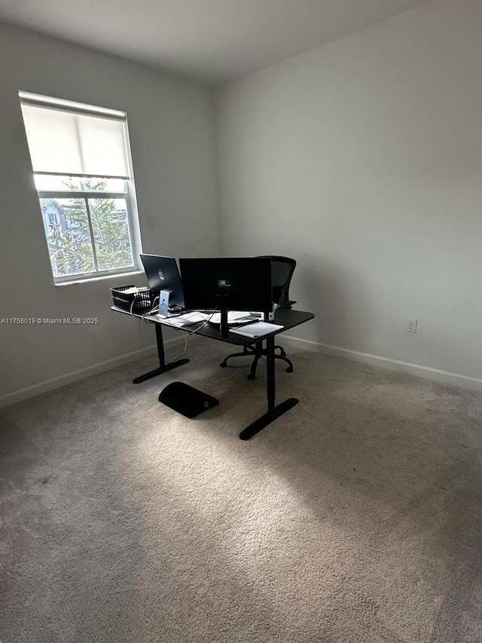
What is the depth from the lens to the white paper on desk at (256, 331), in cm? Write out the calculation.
Edge pixels: (229, 330), (283, 327)
True size parallel to the image plane ≈ 34.5 cm
Apparent size = √((283 − 229)² + (330 − 327)²) = 54 px
Focal length ≈ 350 px
Distance from the camera = focal length × true size ÷ apparent size = 350 × 34.5 ÷ 54 = 223.6 cm
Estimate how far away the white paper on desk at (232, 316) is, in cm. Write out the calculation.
Edge pixels: (208, 320), (255, 317)
True size parallel to the image plane ≈ 33.5 cm
Apparent size = √((255 − 208)² + (320 − 317)²) = 47 px
Distance from the camera = focal length × true size ÷ apparent size = 350 × 33.5 ÷ 47 = 249.5 cm
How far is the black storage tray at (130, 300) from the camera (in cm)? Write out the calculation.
Edge pixels: (111, 292), (155, 298)
True size parallel to the image plane ≈ 35.2 cm
Apparent size = √((155 − 111)² + (298 − 292)²) = 44 px
Distance from the camera = focal length × true size ÷ apparent size = 350 × 35.2 ÷ 44 = 280.0 cm
